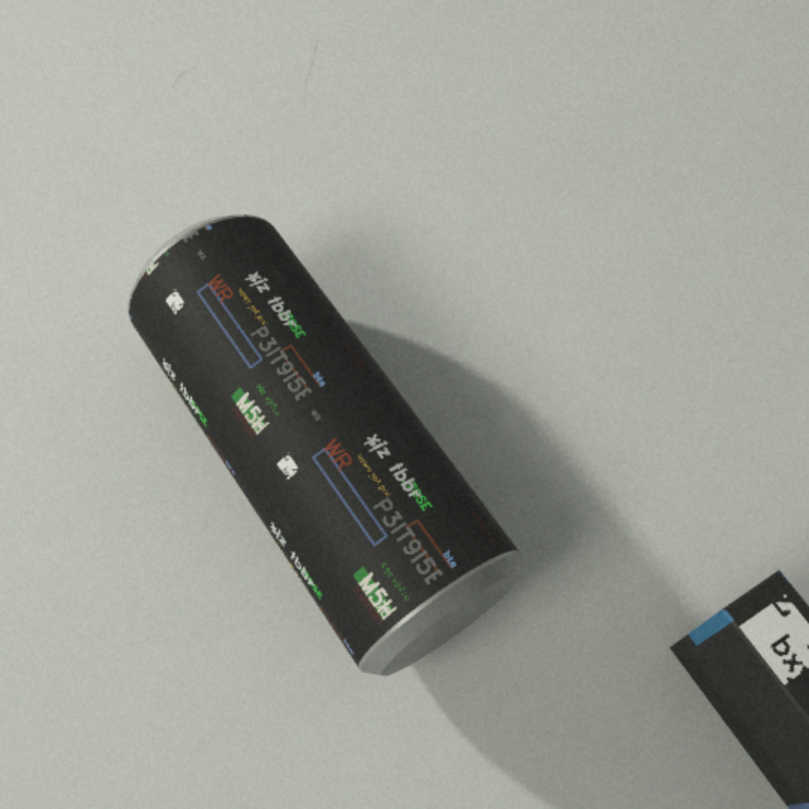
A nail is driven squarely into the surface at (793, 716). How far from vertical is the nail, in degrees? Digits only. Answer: 89
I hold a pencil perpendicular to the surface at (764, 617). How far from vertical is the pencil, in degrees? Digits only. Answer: 0
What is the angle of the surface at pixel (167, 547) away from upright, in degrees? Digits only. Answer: 90
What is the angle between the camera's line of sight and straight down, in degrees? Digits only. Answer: 24
